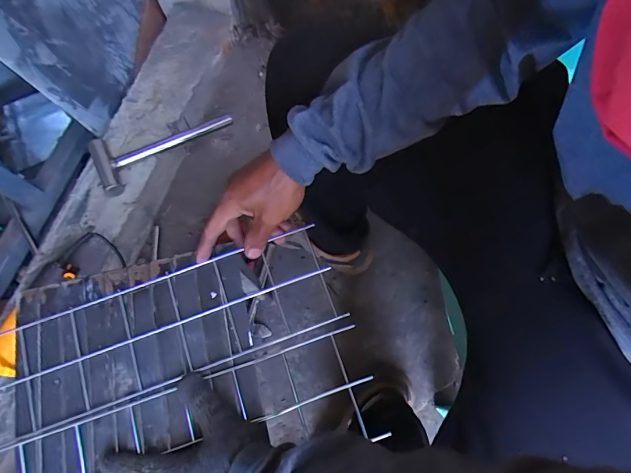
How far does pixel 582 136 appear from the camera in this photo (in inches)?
11.47

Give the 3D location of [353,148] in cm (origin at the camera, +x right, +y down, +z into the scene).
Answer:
(3.7, -8.4, 37.3)

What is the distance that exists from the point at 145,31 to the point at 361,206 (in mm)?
718

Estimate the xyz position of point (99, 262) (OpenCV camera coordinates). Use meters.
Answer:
(-0.419, 0.050, 0.751)

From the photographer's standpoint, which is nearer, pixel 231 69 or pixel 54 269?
pixel 54 269

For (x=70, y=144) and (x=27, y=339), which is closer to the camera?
(x=27, y=339)

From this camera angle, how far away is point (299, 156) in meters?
0.367

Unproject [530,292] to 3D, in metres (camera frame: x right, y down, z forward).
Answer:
(0.195, 0.051, 0.353)

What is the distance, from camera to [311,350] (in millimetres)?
783

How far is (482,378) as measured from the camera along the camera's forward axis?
355mm

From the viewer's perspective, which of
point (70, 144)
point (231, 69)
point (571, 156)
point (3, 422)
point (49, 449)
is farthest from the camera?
point (70, 144)

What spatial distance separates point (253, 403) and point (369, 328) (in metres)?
0.275

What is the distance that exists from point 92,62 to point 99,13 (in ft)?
0.368

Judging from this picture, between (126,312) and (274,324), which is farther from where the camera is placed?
(274,324)

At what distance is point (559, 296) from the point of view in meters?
0.344

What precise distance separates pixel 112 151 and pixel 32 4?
296 millimetres

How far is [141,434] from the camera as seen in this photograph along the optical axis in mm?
397

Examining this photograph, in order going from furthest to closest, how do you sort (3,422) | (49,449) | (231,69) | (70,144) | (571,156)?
(70,144)
(231,69)
(3,422)
(49,449)
(571,156)

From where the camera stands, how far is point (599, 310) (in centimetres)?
32.6

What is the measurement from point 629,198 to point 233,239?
1.219ft

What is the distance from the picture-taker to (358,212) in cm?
68.3

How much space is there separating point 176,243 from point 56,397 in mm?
481

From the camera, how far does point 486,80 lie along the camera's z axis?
0.338 metres
